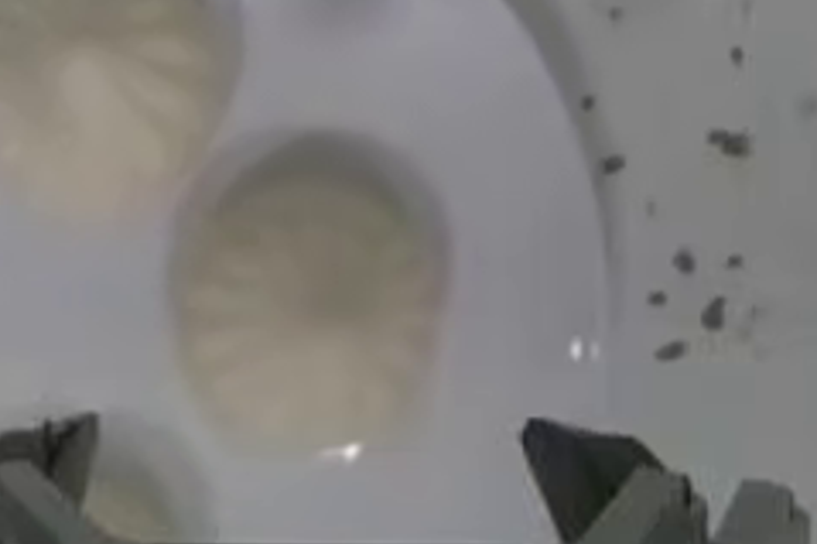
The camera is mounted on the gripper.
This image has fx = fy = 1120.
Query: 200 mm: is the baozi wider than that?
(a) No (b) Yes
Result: a
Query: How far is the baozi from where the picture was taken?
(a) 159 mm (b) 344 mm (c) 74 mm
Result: b
